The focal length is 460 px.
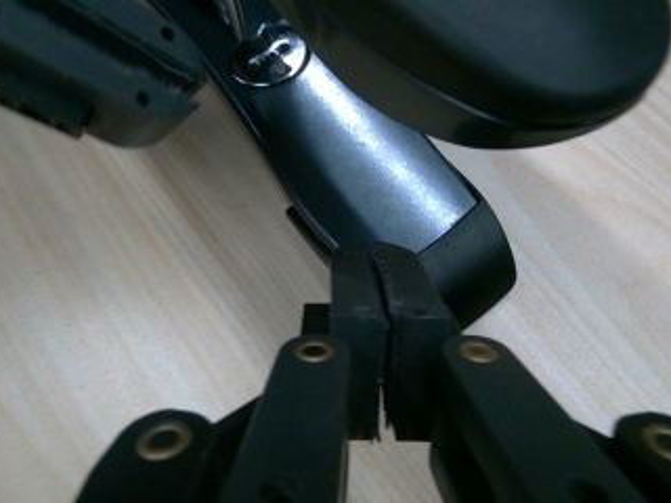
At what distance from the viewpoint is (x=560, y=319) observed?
0.14 meters

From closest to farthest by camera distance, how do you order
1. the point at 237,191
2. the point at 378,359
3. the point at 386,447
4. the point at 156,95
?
the point at 378,359
the point at 156,95
the point at 386,447
the point at 237,191

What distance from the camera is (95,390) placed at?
13.6 centimetres

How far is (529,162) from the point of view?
0.16m

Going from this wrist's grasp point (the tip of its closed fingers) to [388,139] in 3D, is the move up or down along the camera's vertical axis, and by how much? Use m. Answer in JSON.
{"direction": "up", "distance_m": 0.041}

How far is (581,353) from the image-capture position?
137 mm

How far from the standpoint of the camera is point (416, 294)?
7.3cm

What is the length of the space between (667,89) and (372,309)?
6.47 inches

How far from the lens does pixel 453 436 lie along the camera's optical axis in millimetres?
63

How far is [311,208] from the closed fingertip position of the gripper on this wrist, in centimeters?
3.6

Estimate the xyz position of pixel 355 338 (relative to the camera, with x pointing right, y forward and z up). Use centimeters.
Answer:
(0.3, 6.8, -1.3)

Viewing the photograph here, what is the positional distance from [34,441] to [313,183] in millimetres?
112

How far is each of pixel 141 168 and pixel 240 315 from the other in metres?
0.06

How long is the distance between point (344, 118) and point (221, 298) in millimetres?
69

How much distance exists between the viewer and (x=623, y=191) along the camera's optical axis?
15.3 cm

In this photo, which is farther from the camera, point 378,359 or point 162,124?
point 162,124

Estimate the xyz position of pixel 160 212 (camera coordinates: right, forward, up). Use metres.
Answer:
(-0.059, 0.153, 0.013)

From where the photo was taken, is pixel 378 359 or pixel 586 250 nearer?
pixel 378 359

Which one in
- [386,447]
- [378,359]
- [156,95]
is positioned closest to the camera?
[378,359]

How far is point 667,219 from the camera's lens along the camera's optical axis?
15.0 centimetres

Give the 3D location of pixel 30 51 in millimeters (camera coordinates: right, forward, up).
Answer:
(-54, 79, 35)

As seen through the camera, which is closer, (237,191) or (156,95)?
(156,95)

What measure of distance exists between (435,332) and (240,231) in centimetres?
9.7

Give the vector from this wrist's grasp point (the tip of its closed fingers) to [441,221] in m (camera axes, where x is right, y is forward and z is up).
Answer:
(0.023, 0.022, 0.015)

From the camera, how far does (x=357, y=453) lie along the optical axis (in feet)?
0.42

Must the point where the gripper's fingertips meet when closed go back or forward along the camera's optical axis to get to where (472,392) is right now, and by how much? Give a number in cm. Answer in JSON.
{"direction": "back", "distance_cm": 5.7}

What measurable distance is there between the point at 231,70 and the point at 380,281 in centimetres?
10.7
